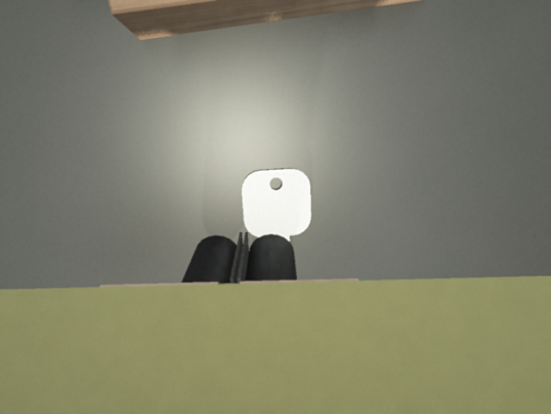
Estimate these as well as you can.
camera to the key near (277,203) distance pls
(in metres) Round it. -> 0.10 m.
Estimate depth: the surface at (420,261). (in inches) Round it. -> 5 in.
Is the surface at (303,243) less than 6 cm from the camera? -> No.
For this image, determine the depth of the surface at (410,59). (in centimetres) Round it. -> 10 cm.
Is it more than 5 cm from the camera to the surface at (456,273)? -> Yes.
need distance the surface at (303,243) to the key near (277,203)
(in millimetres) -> 17 mm.
